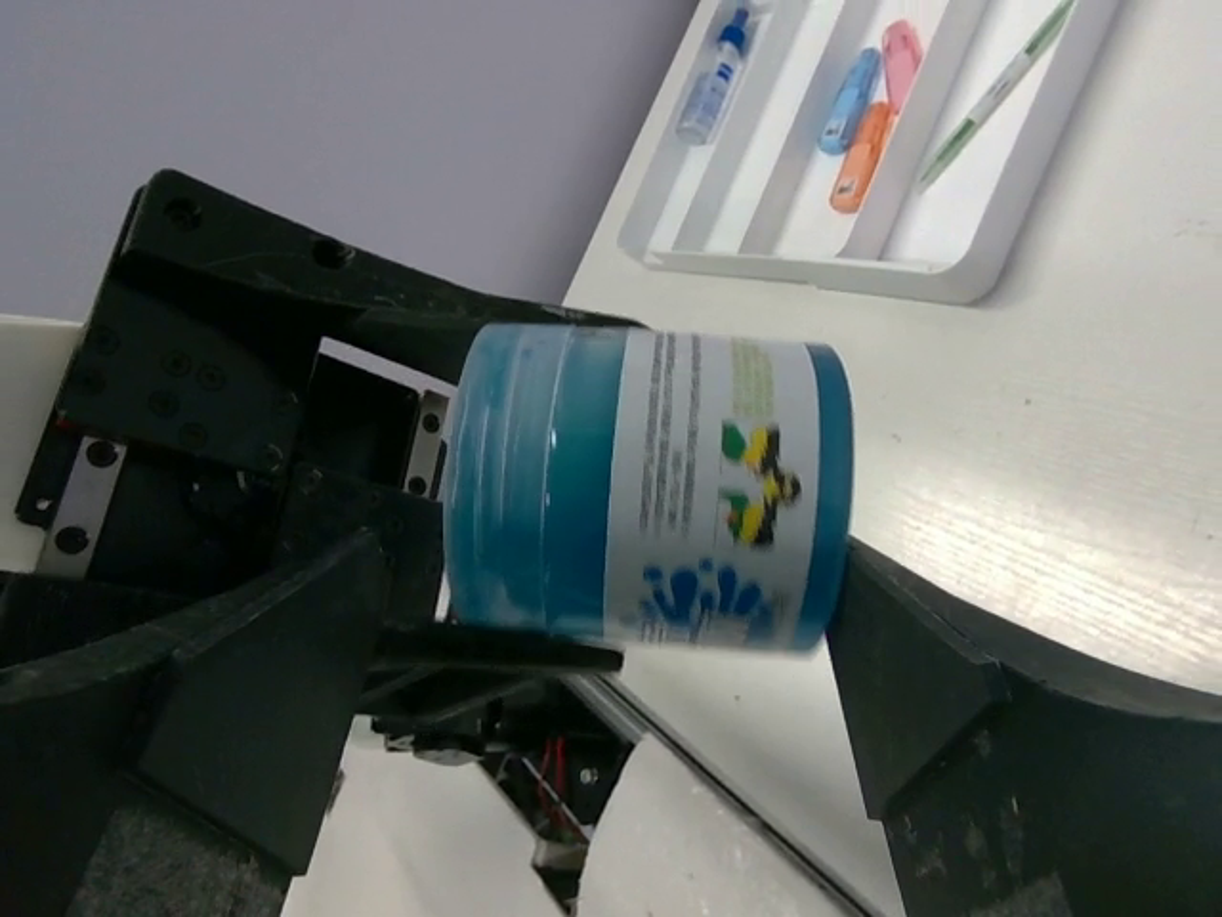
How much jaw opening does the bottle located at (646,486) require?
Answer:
6.9 cm.
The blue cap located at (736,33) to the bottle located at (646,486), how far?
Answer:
69.1 cm.
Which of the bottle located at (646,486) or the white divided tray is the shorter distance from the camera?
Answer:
The bottle.
